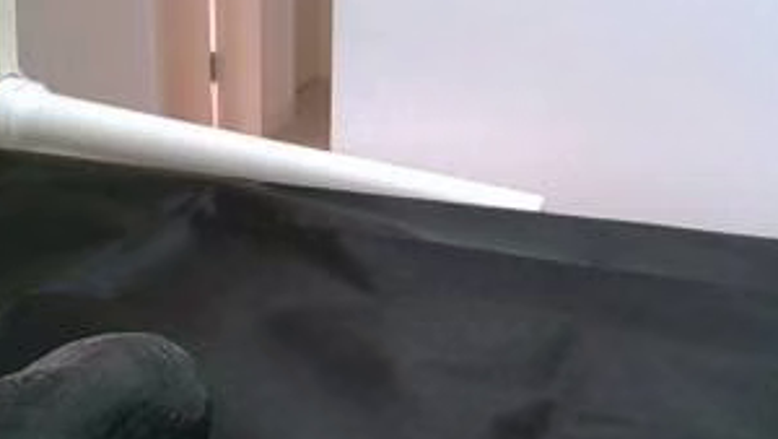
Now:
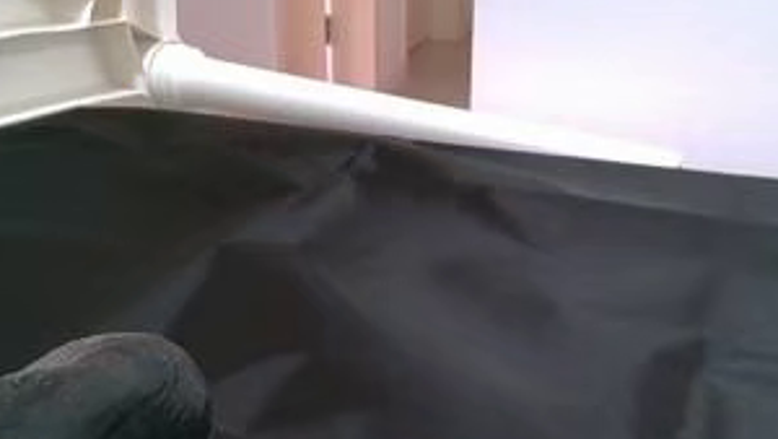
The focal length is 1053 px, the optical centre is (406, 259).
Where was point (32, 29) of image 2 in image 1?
out of view
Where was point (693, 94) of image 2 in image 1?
[560, 137]
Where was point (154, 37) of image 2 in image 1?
out of view
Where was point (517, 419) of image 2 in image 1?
out of view
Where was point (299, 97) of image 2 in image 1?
[147, 136]
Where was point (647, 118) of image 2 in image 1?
[513, 161]
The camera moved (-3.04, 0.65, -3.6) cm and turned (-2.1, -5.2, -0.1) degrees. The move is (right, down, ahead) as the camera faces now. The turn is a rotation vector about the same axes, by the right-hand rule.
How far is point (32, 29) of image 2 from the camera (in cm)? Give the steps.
Same point in image 1: out of view, so can't triangulate
Depth by eye ≈ 64.7 cm
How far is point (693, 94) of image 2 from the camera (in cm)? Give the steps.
Same point in image 1: (560, 137)
Lens distortion: small
Without the rotation = (560, 137) rotated by (2.1, 5.2, 0.1) degrees = (660, 96)
Parallax in x = 660 - 693 = -33 px
Pixels from centre = 660 - 406 = 254 px
Depth = (focal length · move right - pixels from centre · move ahead) / parallax = (1053 · (-3.04) - 254 · (-3.6)) / (-33) = (-3201.12 - (-914.4)) / (-33) = -2286.72 / (-33) = 69.3 cm
